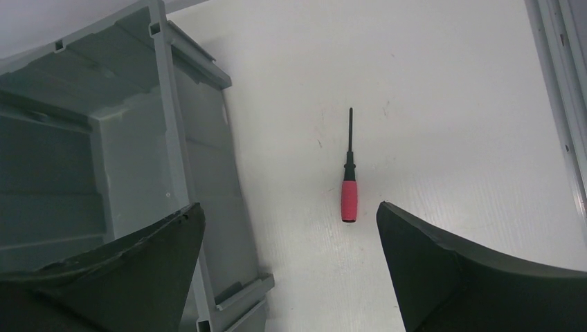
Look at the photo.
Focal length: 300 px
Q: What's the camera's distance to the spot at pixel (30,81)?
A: Around 40.8 centimeters.
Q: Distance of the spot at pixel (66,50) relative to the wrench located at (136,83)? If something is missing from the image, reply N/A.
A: N/A
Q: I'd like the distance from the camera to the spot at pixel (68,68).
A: Around 39.9 centimeters.
